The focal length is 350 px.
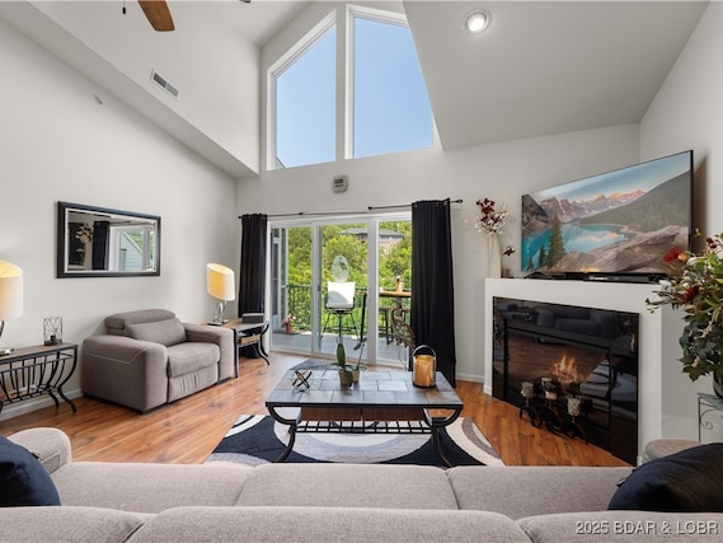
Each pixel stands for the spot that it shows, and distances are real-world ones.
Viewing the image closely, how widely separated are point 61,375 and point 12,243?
3.89 ft

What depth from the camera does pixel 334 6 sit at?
442cm

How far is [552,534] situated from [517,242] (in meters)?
3.23

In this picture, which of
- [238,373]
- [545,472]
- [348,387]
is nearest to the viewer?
[545,472]

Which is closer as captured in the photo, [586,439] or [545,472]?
[545,472]

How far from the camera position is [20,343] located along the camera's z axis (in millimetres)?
2791

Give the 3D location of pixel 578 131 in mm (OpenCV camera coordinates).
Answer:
(2020, -1303, 3305)

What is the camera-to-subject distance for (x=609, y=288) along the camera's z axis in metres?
2.36

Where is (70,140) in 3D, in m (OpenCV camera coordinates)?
(-2.64, -1.19, 3.07)

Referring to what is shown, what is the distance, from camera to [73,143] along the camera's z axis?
309 cm

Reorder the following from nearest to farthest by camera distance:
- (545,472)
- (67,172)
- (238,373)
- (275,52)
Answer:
(545,472) < (67,172) < (238,373) < (275,52)

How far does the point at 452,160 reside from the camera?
12.7 ft

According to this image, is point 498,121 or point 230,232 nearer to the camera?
point 498,121

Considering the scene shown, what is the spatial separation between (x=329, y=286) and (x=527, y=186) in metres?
2.22

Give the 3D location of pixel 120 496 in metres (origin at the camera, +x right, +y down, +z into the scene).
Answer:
(-0.84, 0.78, 1.18)

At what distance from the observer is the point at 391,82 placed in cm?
438

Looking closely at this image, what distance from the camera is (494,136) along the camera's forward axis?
3.56m

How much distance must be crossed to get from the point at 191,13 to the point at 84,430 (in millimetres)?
4197

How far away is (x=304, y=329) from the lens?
4.90m

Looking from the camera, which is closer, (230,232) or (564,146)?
(564,146)

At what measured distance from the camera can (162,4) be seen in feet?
6.57

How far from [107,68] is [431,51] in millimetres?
2806

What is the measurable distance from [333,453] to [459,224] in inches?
104
